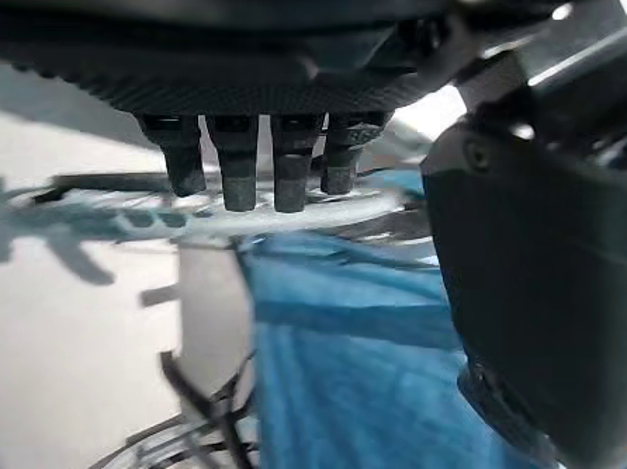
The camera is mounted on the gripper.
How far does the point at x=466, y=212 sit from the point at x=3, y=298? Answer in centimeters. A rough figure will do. Around 60 cm
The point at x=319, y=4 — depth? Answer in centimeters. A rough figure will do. Around 5 cm
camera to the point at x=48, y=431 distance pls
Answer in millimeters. Around 546 mm
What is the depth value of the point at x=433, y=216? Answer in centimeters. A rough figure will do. Around 8 cm
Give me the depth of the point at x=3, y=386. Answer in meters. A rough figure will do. Around 0.51 m
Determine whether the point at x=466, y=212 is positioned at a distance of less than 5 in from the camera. Yes
